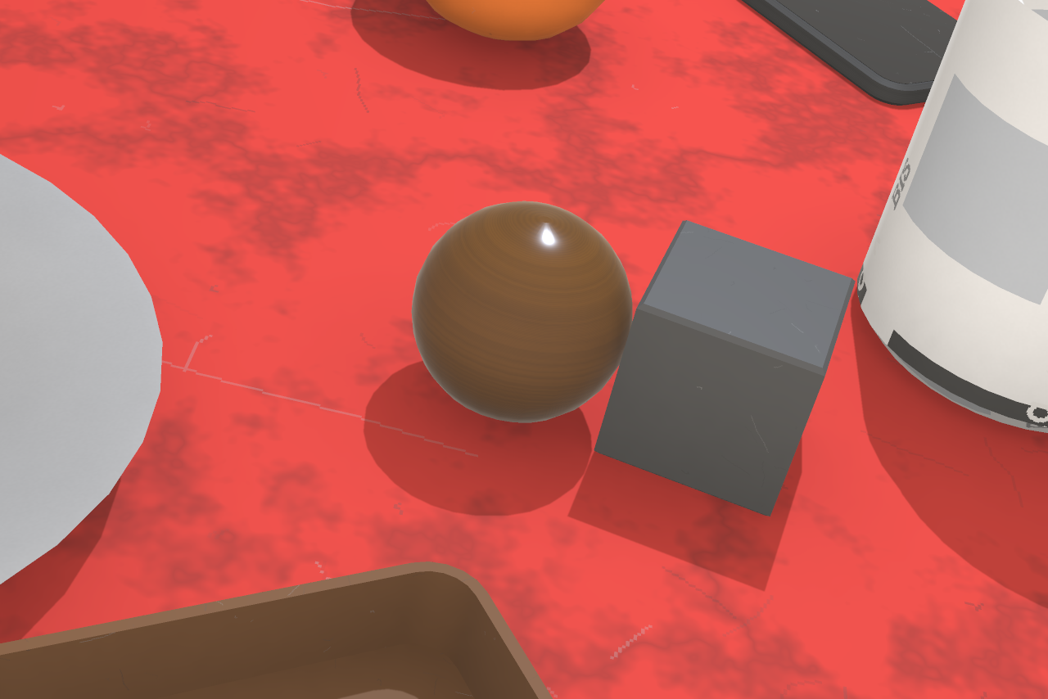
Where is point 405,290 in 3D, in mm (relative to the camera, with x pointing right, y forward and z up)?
(-30, 425, 15)

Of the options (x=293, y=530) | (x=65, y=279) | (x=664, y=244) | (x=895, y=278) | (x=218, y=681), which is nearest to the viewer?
(x=218, y=681)

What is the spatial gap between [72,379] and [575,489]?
11.2cm

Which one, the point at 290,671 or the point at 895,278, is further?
the point at 895,278

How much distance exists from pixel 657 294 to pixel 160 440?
0.366 feet

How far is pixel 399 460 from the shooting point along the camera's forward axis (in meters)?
0.372

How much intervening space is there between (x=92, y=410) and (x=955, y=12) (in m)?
0.428

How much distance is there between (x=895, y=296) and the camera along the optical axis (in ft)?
1.428

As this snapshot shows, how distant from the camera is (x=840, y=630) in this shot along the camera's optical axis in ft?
1.171

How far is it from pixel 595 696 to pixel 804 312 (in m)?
0.101

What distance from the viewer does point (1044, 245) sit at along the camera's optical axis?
0.399 metres

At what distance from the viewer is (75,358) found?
14.05 inches

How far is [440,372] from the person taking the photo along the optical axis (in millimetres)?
372

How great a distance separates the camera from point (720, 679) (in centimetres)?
33.8

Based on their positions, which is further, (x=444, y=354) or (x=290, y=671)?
(x=444, y=354)

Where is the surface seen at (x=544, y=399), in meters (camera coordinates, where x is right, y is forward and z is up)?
(0.004, 0.368, -0.011)

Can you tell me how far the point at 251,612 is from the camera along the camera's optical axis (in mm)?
298
